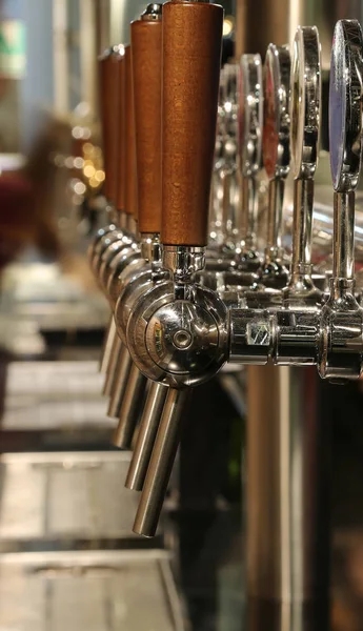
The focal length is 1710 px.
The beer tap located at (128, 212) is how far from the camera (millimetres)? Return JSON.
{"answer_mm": 1167}
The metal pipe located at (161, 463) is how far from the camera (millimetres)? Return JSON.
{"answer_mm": 958}
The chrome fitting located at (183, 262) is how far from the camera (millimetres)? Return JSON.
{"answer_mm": 875}
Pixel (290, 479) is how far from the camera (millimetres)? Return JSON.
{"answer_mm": 1526}
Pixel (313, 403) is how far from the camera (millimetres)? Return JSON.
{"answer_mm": 1514}
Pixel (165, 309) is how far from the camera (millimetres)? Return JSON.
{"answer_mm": 870}
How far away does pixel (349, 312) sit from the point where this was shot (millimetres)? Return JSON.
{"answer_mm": 884}
